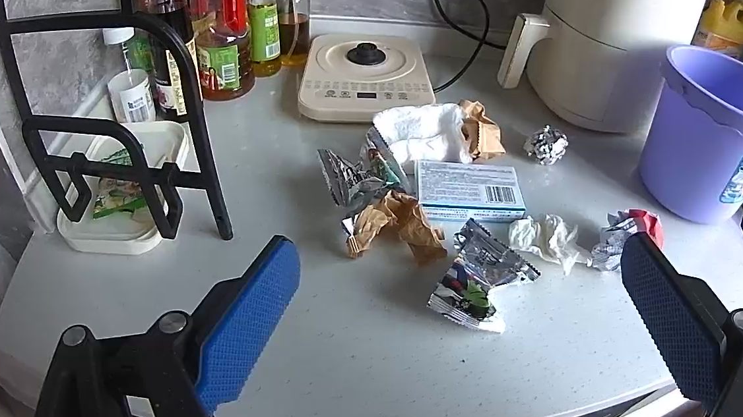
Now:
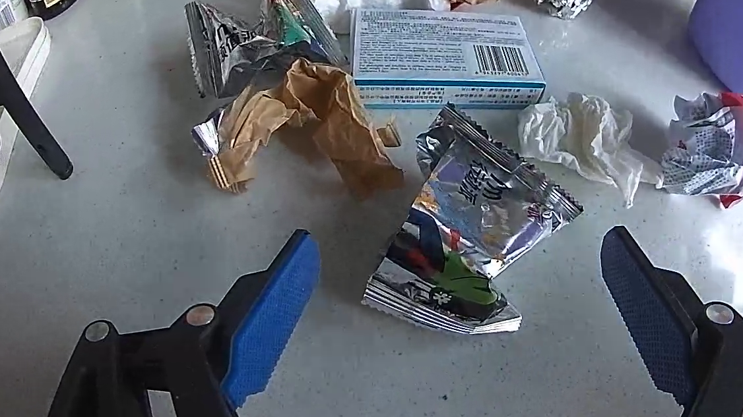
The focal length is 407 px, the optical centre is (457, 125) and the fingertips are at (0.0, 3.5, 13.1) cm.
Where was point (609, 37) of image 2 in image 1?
[578, 175]
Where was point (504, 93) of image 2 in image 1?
[501, 214]
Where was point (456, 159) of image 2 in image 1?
[474, 245]
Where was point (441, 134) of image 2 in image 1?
[466, 233]
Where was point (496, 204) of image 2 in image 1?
[493, 268]
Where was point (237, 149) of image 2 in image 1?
[363, 234]
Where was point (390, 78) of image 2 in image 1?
[439, 204]
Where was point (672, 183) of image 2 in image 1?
[598, 263]
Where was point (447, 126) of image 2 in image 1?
[470, 229]
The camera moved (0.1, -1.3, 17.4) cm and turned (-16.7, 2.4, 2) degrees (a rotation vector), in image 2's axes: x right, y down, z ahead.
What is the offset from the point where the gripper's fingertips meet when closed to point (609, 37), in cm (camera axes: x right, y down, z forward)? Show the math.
In image 1: (578, 175)
Lens distortion: too large to triangulate
Estimated depth: about 30.6 cm
Right of the camera: about 12.2 cm
Down from the camera: about -7.1 cm
Offset = (right, down, depth) - fingertips = (12.2, -7.1, 30.6) - (0.0, 3.5, 13.1) = (12.2, -10.6, 17.5) cm
Is that point where the fingertips would close? no
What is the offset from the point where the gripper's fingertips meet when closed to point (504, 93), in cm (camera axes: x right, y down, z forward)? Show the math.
In image 1: (501, 214)
Lens distortion: small
With the camera's turn undone = (501, 214) rotated by (16.7, -2.4, -2) degrees = (484, 93)
Shift in x = 484 - 504 = -20 px
Pixels from centre = 484 - 457 = 27 px
Depth = (focal length * move right - pixels from centre * move ahead) / shift = (407 * 0.1 - 27 * 17.4) / (-20) = (40.7 - 469.8) / (-20) = -429.1 / (-20) = 21.5 cm
Right of the camera = (x - centre x) * depth / focal length = (504 - 457) * 21.5 / 407 = 2.5 cm
Down from the camera = (y - centre y) * depth / focal length = (93 - 125) * 21.5 / 407 = -1.7 cm
Offset = (right, down, depth) - fingertips = (2.5, -1.7, 21.5) - (0.0, 3.5, 13.1) = (2.5, -5.2, 8.4) cm
Is that point where the fingertips would close? no
